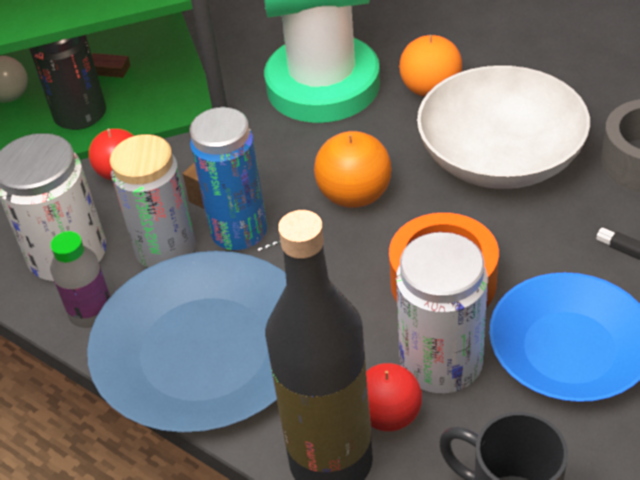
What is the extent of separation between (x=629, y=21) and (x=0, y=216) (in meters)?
0.819

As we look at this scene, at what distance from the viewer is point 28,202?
1.039m

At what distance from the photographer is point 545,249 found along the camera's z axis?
1107 mm

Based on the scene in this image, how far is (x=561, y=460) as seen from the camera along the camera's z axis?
2.766 feet

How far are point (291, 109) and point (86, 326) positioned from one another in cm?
36.9

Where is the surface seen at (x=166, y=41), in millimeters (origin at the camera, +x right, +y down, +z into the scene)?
(-202, -261, 1395)

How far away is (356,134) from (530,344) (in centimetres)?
29.5

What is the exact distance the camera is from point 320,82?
1263mm

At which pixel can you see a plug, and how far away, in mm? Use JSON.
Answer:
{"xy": [620, 242], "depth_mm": 1086}

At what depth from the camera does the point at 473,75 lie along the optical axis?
123.6cm

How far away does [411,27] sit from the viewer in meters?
1.393

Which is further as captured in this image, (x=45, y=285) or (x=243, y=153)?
(x=45, y=285)

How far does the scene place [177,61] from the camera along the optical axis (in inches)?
53.65

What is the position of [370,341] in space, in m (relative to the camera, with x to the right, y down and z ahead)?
(0.050, 0.100, 1.042)

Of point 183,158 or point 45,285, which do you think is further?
point 183,158

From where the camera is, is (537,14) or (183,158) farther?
(537,14)

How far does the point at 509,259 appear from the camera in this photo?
1.101m

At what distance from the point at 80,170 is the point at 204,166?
128 mm
